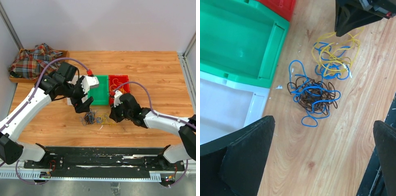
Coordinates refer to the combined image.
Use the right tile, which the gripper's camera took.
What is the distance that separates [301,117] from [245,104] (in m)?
0.112

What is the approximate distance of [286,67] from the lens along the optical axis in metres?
0.350

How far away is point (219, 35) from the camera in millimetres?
351

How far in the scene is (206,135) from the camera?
323mm

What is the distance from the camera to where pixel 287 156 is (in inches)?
14.54

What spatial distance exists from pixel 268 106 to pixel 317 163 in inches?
6.15

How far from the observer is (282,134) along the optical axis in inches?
14.37

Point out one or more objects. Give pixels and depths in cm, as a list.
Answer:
- dark wedge (354,18): 23.6 cm

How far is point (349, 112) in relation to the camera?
348 millimetres

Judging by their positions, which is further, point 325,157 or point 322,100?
point 325,157

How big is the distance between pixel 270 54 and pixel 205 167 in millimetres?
257

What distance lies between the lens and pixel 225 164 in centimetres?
8.3

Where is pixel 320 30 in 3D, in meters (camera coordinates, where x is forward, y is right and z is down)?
(0.336, 0.043, -0.129)

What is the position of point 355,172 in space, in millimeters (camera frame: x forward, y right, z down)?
(361, 122, 160)

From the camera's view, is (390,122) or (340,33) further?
(390,122)

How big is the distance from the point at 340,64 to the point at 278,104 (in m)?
0.146

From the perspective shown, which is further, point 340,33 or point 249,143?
point 340,33

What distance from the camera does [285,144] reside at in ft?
1.204
